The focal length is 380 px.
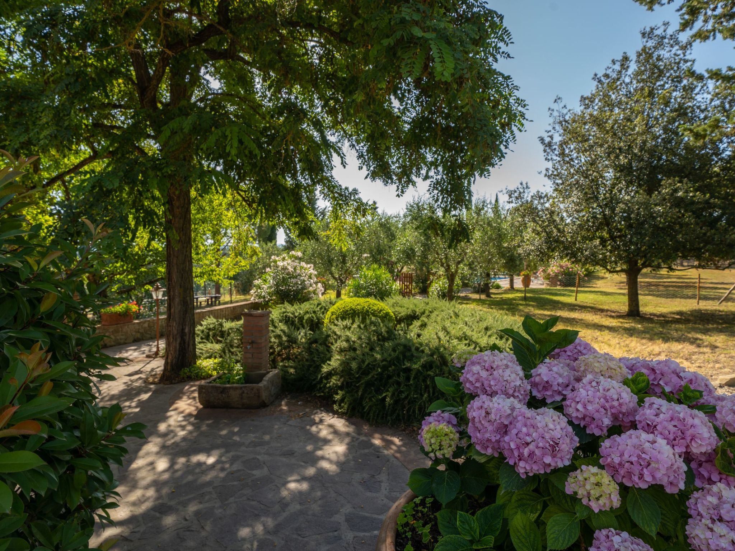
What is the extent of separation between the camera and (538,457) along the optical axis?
1293mm

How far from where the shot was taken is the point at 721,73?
9016 mm

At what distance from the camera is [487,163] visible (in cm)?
413

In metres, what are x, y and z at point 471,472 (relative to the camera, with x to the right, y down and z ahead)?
(0.48, 0.90, 1.73)

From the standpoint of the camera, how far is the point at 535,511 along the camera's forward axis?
143 cm

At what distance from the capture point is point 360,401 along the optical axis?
211 inches

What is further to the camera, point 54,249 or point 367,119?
point 367,119

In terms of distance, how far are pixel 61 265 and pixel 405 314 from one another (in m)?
7.44

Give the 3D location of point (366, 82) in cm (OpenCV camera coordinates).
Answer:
(-1, -201, 396)

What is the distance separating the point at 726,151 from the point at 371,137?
12.7m

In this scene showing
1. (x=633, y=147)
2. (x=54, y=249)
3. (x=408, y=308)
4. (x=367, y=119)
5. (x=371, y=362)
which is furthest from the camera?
(x=633, y=147)

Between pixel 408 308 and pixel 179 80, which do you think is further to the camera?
pixel 408 308

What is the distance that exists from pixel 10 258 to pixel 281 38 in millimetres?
5496

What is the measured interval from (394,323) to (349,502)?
5.19 metres

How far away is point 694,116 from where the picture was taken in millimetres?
12273

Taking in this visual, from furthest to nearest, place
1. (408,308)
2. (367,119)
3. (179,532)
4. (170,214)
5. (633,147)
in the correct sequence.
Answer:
(633,147)
(408,308)
(170,214)
(367,119)
(179,532)

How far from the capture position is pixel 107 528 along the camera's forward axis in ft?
9.93

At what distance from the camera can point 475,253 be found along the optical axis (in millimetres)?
18406

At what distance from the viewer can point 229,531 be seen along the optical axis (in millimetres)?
2949

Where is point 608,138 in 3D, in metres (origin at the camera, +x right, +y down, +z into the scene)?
(8.56, -4.86, 13.46)

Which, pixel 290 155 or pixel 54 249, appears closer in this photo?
pixel 54 249

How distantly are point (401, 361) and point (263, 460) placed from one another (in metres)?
2.15

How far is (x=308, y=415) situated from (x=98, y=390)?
4.12m
